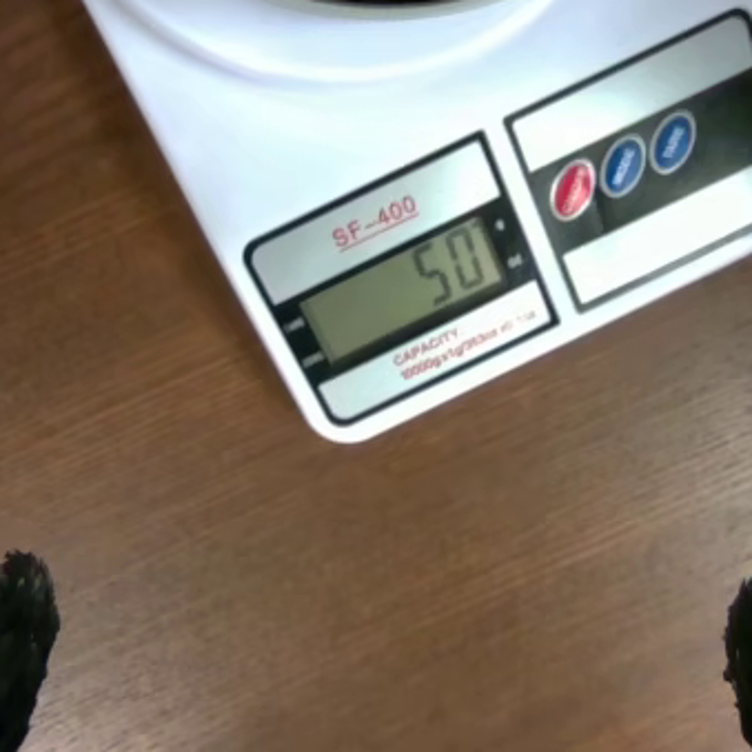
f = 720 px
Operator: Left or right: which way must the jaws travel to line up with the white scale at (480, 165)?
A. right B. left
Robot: A
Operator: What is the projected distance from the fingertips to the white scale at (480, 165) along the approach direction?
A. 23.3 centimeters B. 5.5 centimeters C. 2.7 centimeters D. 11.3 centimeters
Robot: D
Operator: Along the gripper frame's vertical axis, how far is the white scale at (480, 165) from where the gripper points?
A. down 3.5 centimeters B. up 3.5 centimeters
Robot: B
